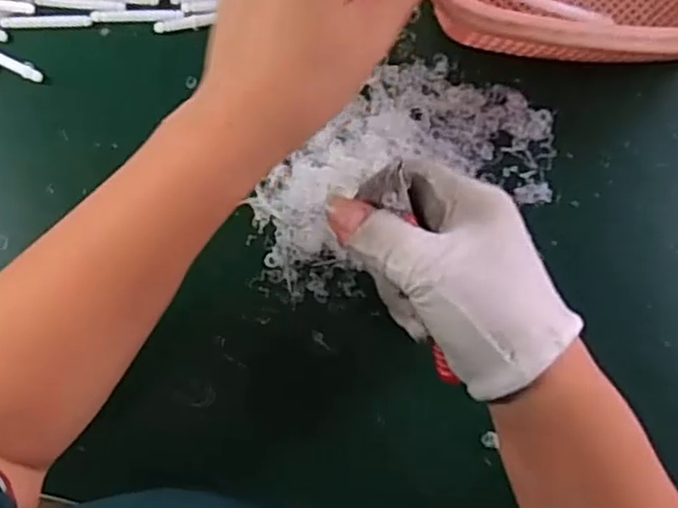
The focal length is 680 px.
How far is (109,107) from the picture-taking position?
40.9cm

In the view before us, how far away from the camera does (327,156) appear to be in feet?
1.31

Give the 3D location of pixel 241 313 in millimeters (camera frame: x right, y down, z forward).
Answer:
(-60, 35, 393)

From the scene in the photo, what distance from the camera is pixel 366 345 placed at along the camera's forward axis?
394 millimetres

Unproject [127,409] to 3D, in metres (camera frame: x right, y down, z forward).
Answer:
(-0.124, 0.091, 0.374)

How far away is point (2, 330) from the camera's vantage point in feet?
0.89

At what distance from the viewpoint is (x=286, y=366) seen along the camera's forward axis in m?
0.39

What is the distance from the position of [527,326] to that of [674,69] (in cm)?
22.5

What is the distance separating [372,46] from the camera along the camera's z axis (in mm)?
295

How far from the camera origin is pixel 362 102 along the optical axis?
41.2 centimetres

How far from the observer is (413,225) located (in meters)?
0.31

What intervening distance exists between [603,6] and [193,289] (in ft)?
0.96

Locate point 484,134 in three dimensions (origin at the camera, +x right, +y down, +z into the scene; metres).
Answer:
(0.081, -0.069, 0.421)

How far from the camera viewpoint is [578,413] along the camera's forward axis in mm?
302

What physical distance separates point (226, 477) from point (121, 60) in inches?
10.35
